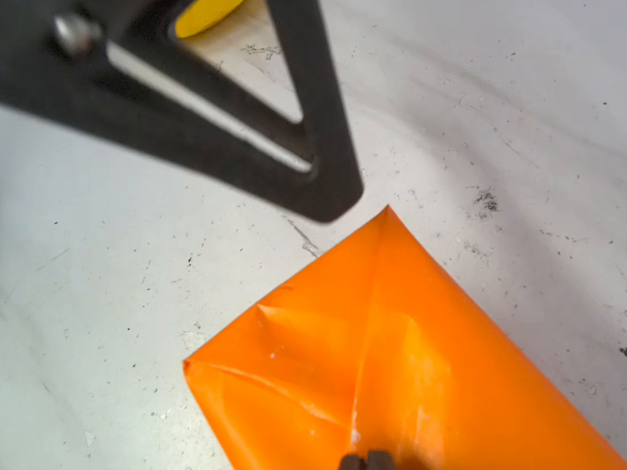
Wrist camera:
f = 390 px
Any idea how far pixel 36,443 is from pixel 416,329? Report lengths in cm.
27.5
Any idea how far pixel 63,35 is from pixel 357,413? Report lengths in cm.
9.5
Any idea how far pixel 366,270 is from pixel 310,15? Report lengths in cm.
7.1
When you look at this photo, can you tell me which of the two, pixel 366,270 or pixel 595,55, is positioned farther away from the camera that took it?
pixel 595,55
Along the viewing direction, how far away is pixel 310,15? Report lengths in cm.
7.5
